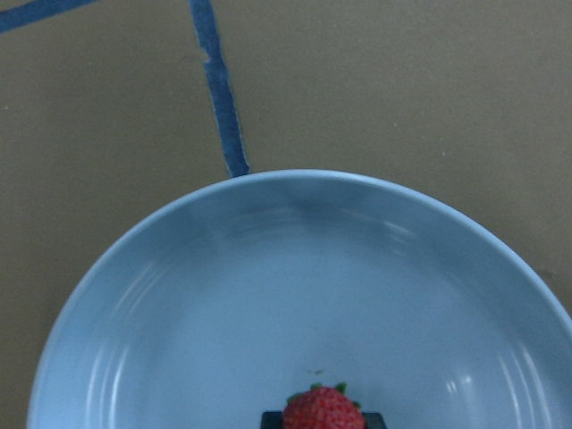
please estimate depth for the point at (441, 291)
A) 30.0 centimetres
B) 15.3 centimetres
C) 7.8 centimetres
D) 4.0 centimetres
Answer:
B
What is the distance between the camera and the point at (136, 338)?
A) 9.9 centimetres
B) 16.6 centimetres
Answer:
B
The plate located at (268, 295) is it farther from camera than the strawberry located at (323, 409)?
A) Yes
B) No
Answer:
A
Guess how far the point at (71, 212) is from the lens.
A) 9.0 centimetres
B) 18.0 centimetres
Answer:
B
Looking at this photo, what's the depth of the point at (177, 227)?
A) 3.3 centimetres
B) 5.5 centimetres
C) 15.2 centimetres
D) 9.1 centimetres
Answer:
C
